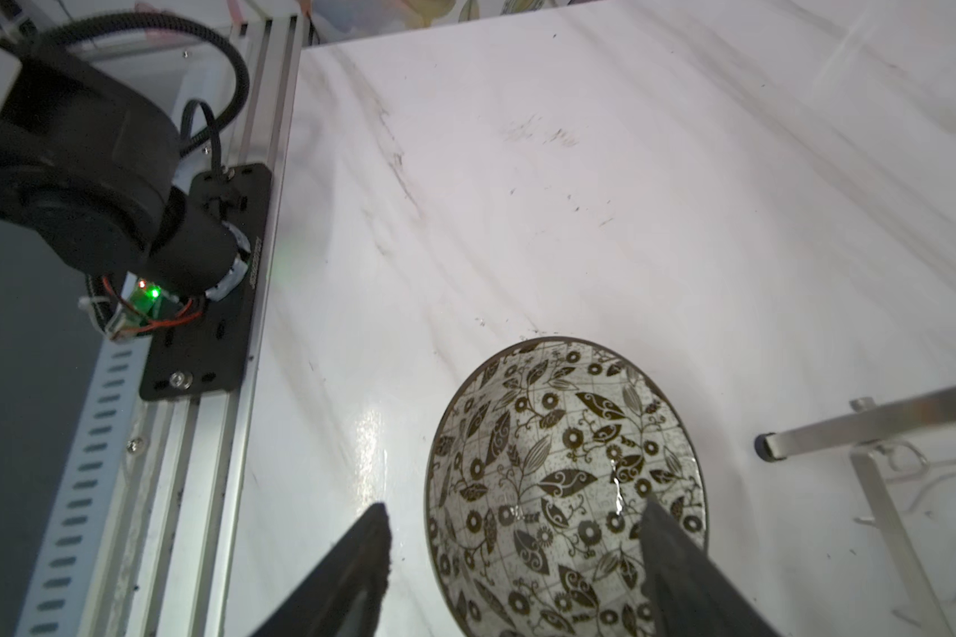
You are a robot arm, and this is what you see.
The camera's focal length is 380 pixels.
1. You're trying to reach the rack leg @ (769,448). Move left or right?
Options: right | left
right
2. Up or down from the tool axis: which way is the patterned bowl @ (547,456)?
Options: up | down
down
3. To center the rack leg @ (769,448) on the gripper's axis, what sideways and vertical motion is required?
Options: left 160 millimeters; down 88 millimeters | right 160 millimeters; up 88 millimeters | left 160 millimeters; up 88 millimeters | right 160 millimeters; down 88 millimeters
right 160 millimeters; down 88 millimeters
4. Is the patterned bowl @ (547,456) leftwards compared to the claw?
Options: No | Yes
No
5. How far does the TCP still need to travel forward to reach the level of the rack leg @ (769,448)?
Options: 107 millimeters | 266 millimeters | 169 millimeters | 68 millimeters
107 millimeters
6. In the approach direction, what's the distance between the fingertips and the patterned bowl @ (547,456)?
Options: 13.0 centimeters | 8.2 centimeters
8.2 centimeters
